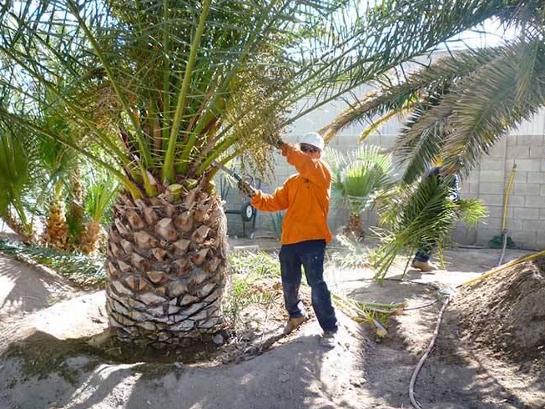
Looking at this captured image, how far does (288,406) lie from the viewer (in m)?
3.41

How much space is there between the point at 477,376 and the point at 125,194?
2.96 meters

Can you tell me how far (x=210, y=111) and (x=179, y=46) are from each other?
47cm

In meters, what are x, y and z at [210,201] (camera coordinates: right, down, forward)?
(-0.48, -0.02, 4.08)

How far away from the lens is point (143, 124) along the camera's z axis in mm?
3897

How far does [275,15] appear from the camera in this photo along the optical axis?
10.3ft

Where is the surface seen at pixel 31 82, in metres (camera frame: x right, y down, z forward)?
(-1.88, -0.95, 4.12)

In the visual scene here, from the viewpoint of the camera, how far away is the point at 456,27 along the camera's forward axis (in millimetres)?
3795

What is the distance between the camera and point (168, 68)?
354 cm

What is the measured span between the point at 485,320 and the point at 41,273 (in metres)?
4.73

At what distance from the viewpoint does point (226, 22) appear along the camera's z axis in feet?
11.1

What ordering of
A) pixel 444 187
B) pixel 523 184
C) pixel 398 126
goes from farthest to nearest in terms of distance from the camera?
pixel 398 126, pixel 523 184, pixel 444 187

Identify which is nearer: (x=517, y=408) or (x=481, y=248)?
(x=517, y=408)

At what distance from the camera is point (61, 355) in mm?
3760

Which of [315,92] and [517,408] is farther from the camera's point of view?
[315,92]

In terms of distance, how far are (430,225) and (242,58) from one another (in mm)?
3493

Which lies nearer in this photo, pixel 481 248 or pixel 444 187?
pixel 444 187

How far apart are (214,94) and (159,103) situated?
0.71m

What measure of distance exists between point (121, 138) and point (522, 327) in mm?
3474

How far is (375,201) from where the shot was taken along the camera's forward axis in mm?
7405

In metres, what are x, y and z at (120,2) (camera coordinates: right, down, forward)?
(-0.97, -1.29, 3.37)

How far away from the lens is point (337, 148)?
37.3 ft

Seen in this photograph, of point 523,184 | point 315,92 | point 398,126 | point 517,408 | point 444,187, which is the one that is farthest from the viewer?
point 398,126
